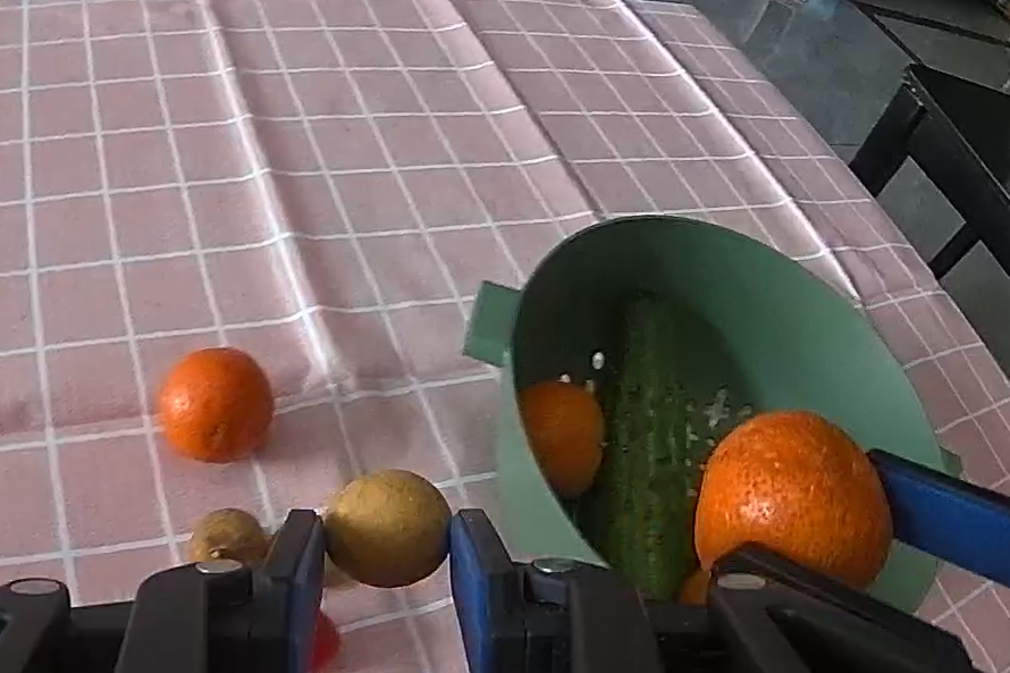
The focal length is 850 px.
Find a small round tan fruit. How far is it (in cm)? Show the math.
Pixel: (388, 522)
Edge pixels: (386, 470), (386, 587)
Size in pixels = 587 - 470 = 117 px
True size ≈ 2.1 cm
Distance = focal length · true size / size in pixels = 850 · 2.1 / 117 = 15.3 cm
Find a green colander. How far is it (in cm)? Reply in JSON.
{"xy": [773, 337], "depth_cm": 36.7}
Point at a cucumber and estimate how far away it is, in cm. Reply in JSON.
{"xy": [633, 522], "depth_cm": 30.2}
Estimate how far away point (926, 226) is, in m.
1.39
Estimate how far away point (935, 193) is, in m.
1.48
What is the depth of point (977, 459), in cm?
41.5
